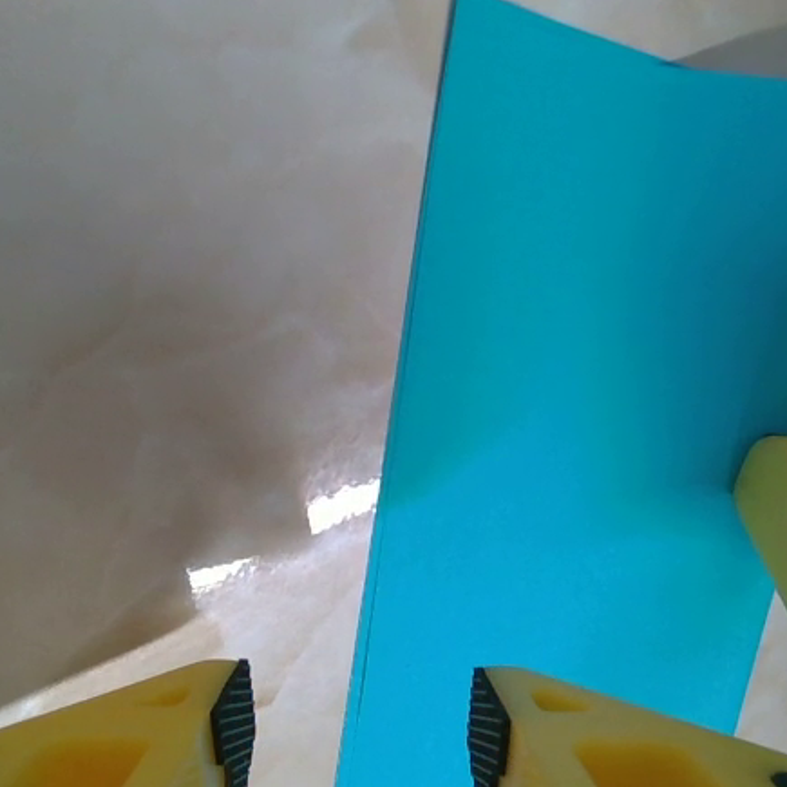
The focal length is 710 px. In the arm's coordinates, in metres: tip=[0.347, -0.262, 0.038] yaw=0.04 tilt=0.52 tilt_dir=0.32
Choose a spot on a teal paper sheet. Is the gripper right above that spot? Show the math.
Teal paper sheet: pixel (644, 232)
Going straight down, the gripper lands at: (293, 615)
Gap right in the picture ≈ 0.065 m
Gap up in the picture ≈ 0.057 m
Picture right, in the arm's axes = (cos(yaw), sin(yaw)) = (cos(0.04), sin(0.04)) = (0.999, 0.040)
Picture up, in the arm's axes = (-sin(yaw), cos(yaw)) = (-0.040, 0.999)
Move = gap right · picture right + gap up · picture up = 0.065 · (0.999, 0.040) + 0.057 · (-0.040, 0.999) = (0.063, 0.060) m
Target = tip + move = (0.347, -0.262) + (0.063, 0.060) = (0.410, -0.202) m
Length of the move = √(0.063² + 0.060²) = 0.087 m
Lined up (within 0.02 m)? 0.087 ≥ 0.02, so no
